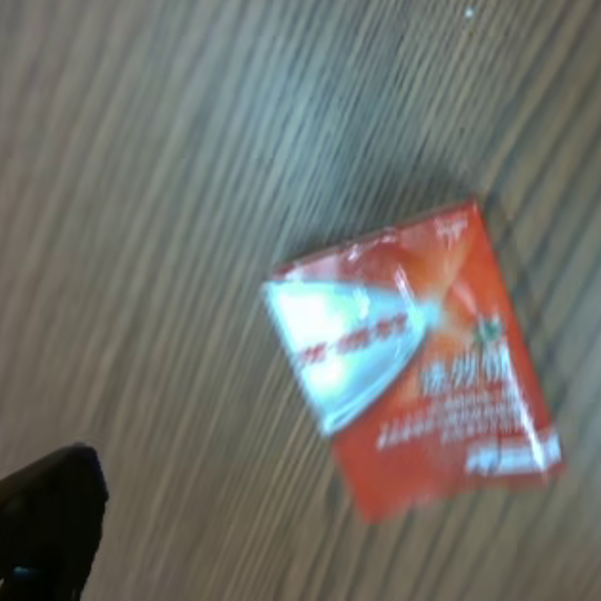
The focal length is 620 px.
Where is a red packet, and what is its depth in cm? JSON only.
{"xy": [392, 311], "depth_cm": 18.4}
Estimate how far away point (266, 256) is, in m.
0.216
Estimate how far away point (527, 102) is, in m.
0.194
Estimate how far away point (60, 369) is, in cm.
23.5
